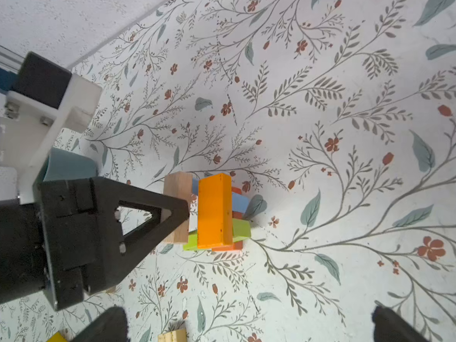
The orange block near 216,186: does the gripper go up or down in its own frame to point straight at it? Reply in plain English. In gripper coordinates, pointing straight at the orange block near 216,186 requires the gripper to move down.
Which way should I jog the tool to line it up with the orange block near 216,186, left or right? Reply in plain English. The orange block near 216,186 lies to the gripper's left.
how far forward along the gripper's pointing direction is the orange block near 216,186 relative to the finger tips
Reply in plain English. Projected onto the approach axis, the distance from the fingertips to the orange block near 216,186 comes to 135 millimeters.
